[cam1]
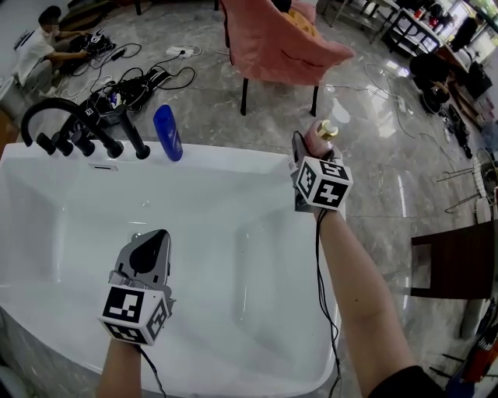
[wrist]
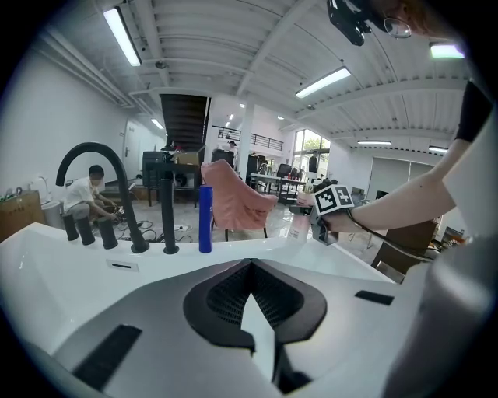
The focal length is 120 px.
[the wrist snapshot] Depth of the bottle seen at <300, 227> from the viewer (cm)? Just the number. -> 42
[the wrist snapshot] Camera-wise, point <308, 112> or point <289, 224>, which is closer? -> point <289, 224>
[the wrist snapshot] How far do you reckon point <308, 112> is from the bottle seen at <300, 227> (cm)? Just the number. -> 359
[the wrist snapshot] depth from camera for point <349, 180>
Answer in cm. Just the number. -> 453
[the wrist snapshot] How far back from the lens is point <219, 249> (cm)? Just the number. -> 34
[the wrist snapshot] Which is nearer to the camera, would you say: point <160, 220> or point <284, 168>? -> point <160, 220>
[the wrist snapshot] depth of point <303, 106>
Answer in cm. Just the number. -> 261
